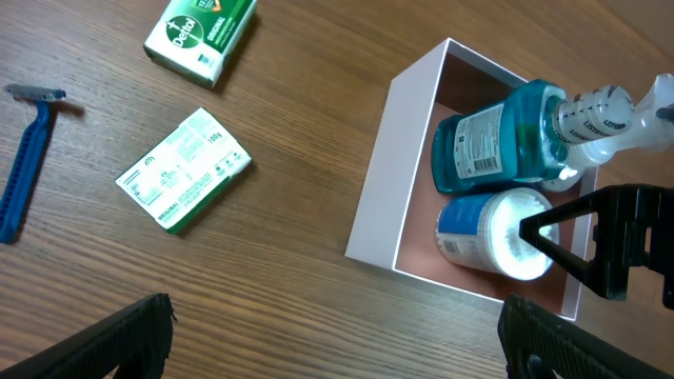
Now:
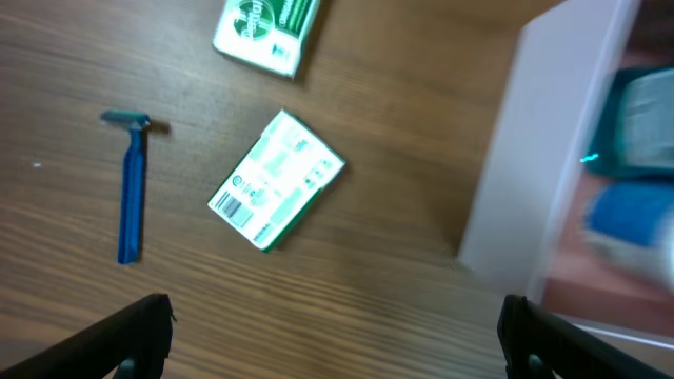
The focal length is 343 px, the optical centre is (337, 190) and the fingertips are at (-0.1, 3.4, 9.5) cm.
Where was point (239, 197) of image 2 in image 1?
[150, 176]
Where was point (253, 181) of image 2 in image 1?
[166, 163]
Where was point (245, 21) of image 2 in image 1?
[178, 31]
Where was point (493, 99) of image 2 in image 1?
[371, 129]
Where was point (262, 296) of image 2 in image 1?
[157, 287]
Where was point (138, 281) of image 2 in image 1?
[7, 267]
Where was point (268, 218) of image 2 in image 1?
[176, 198]
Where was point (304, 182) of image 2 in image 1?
[215, 169]
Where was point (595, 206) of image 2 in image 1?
[441, 214]
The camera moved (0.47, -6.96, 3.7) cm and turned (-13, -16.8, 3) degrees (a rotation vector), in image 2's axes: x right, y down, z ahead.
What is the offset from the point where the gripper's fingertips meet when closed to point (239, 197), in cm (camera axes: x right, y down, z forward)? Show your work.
Match in image 1: (150, 176)
Lens distortion: small
Without the rotation = (150, 176) rotated by (13, 16.8, -3) degrees = (260, 108)
Shift in y = 108 - 197 = -89 px
Pixels from centre = 108 - 190 = -82 px
Depth = (focal length * move down - pixels from centre * move ahead) / shift = (343 * (-6.96) - (-82) * 3.7) / (-89) = (-2387.28 - (-303.4)) / (-89) = -2083.88 / (-89) = 23.4 cm
Right of the camera = (x - centre x) * depth / focal length = (239 - 337) * 23.4 / 343 = -6.7 cm
Down from the camera = (y - centre y) * depth / focal length = (197 - 190) * 23.4 / 343 = 0.5 cm
Offset = (right, down, depth) - fingertips = (-6.7, 0.5, 23.4) - (-0.1, 3.4, 9.5) = (-6.6, -2.9, 13.9) cm
If I closed now, would that point be between the fingertips? no
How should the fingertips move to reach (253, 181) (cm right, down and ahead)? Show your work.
Match in image 1: (166, 163)
Lens distortion: small
Without the rotation = (166, 163) rotated by (13, 16.8, -3) degrees = (271, 94)
Shift in y = 94 - 181 = -87 px
Pixels from centre = 94 - 190 = -96 px
Depth = (focal length * move down - pixels from centre * move ahead) / shift = (343 * (-6.96) - (-96) * 3.7) / (-87) = (-2387.28 - (-355.2)) / (-87) = -2032.08 / (-87) = 23.4 cm
Right of the camera = (x - centre x) * depth / focal length = (253 - 337) * 23.4 / 343 = -5.7 cm
Down from the camera = (y - centre y) * depth / focal length = (181 - 190) * 23.4 / 343 = -0.6 cm
Offset = (right, down, depth) - fingertips = (-5.7, -0.6, 23.4) - (-0.1, 3.4, 9.5) = (-5.6, -4.0, 13.9) cm
If I closed now, would that point be between the fingertips? no
